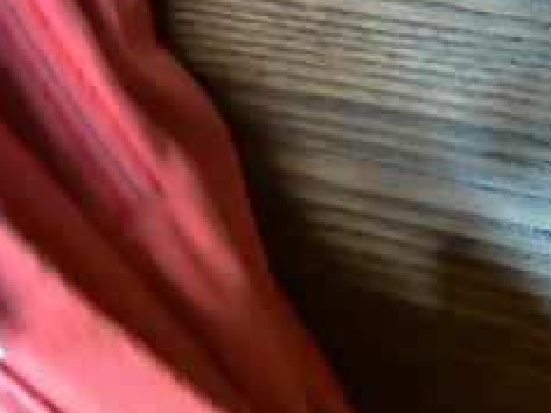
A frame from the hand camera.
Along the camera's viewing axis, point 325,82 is 12.7 cm out.
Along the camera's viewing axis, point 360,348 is 14.6 cm out.
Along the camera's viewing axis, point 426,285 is 13.3 cm out.
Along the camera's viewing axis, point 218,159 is 13.3 cm out.
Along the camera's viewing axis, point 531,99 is 11.1 cm out.
